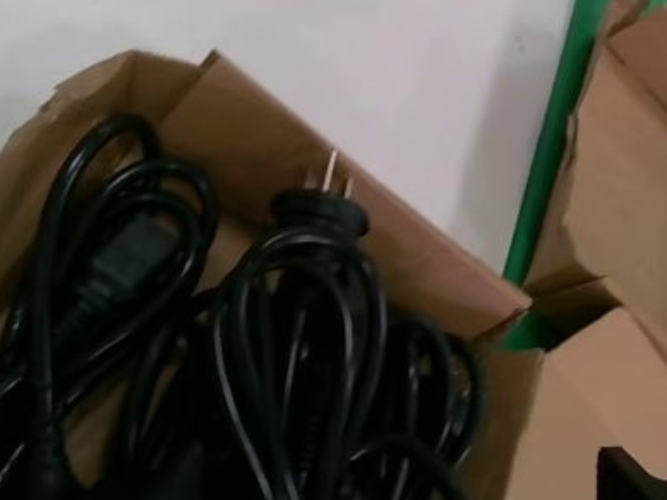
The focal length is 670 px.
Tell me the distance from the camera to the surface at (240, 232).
roughly 288 millimeters
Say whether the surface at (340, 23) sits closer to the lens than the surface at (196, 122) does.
nope
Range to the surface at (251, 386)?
roughly 191 millimeters
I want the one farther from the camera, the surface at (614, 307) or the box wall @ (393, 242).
the surface at (614, 307)
